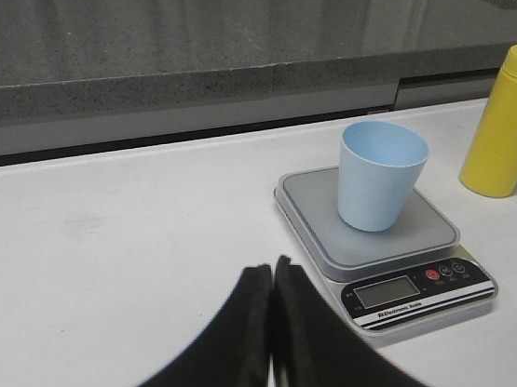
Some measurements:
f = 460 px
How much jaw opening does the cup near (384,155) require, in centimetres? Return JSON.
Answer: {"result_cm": 6.4}
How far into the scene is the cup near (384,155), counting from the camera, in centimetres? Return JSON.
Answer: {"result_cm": 43.1}
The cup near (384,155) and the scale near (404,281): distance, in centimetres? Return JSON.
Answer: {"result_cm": 11.7}
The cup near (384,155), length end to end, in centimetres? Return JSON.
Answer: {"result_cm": 10.0}
